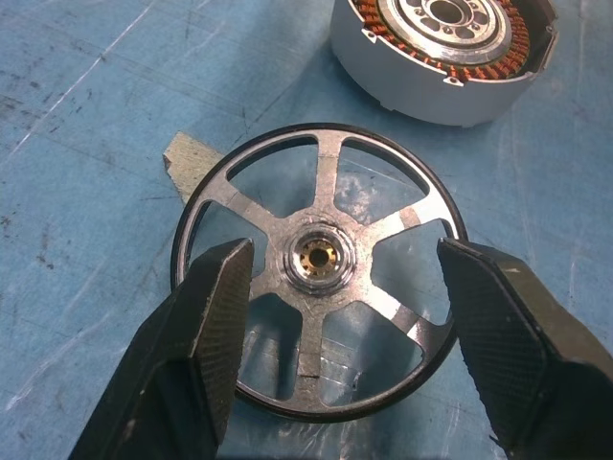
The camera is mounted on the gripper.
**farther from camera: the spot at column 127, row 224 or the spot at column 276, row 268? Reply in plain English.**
Depth comparison of the spot at column 127, row 224 and the spot at column 276, row 268: the farther is the spot at column 127, row 224.

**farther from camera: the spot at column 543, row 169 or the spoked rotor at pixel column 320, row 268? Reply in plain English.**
Depth comparison of the spot at column 543, row 169 and the spoked rotor at pixel column 320, row 268: the farther is the spot at column 543, row 169.

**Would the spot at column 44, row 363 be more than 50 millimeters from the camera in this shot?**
yes

